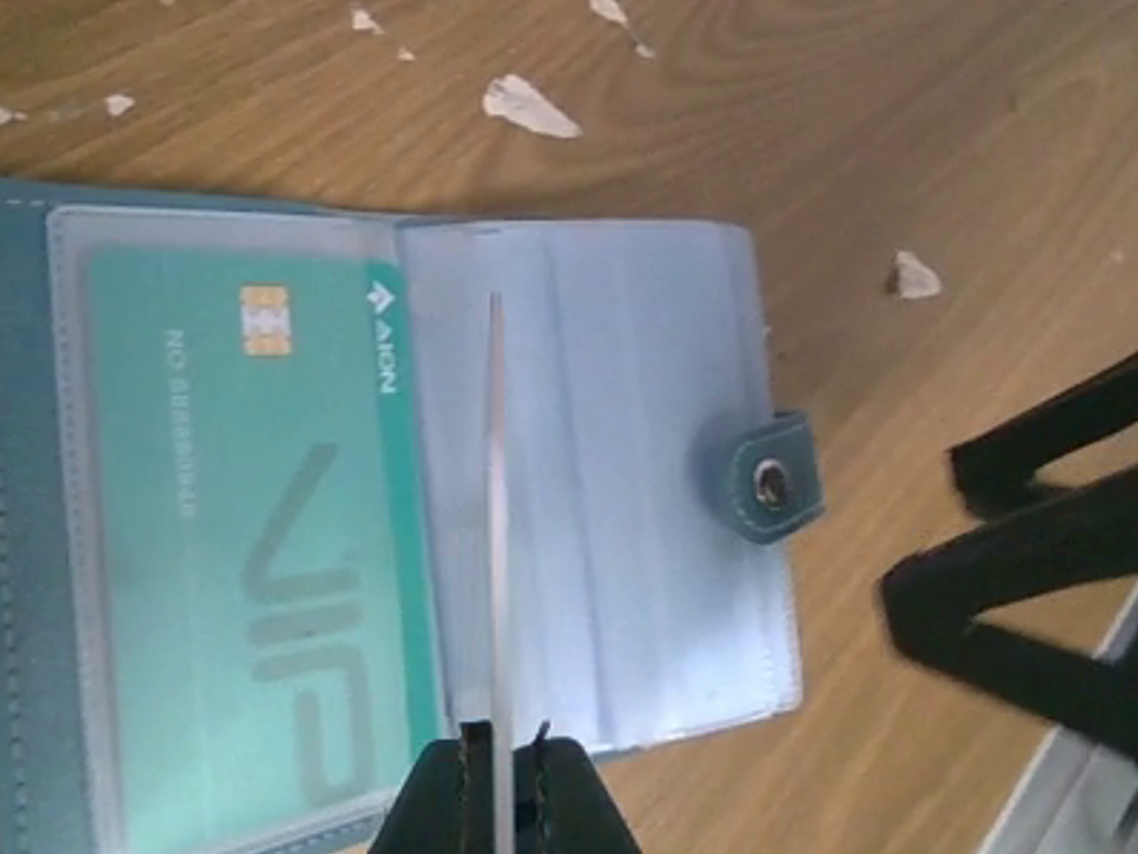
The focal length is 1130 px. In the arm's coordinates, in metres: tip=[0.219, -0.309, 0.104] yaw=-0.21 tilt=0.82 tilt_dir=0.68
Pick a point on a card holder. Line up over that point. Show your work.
Card holder: at (213, 689)
Where the gripper would land: (201, 725)
Error right in the image ≈ 0.002 m
Error up in the image ≈ 0.006 m
Image right, in the arm's axes = (cos(yaw), sin(yaw)) = (cos(-0.21), sin(-0.21)) = (0.978, -0.208)
Image up, in the arm's axes = (-sin(yaw), cos(yaw)) = (0.208, 0.978)
Move = error right × image right + error up × image up = 0.002 × (0.978, -0.208) + 0.006 × (0.208, 0.978) = (0.003, 0.005) m
Goal = tip + move = (0.219, -0.309) + (0.003, 0.005) = (0.222, -0.304) m
Length of the move = √(0.003² + 0.005²) = 0.006 m
Lined up before the move (within 0.02 m)? 0.006 < 0.02, so yes
